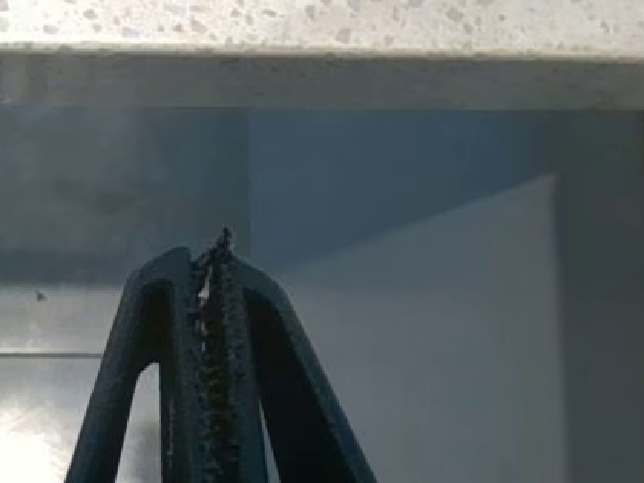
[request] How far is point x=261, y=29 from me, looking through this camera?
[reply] 22.8 cm.
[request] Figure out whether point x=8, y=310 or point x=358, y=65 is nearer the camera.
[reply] Point x=358, y=65.
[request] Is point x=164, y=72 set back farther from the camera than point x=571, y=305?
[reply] Nope.
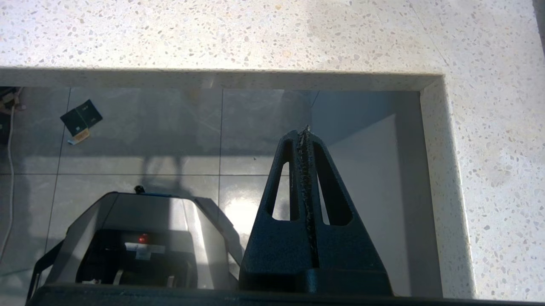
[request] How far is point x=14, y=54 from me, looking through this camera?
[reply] 22.3 cm.
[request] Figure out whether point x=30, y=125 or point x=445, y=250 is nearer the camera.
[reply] Point x=445, y=250.
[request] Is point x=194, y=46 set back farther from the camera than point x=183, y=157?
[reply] Nope.
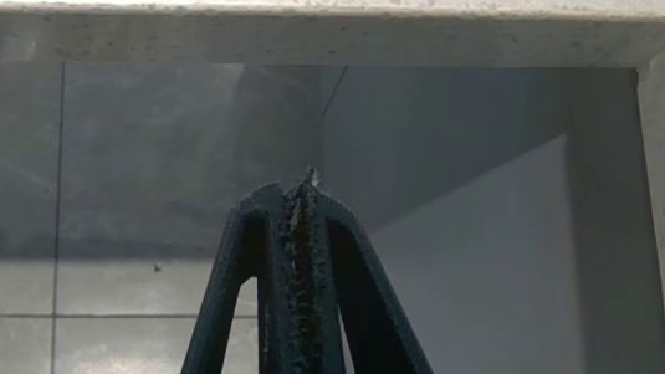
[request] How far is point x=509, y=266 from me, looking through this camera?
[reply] 45.2 cm.
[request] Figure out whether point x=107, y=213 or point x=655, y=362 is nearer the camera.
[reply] Point x=655, y=362.
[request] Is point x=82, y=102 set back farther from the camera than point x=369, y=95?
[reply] Yep.
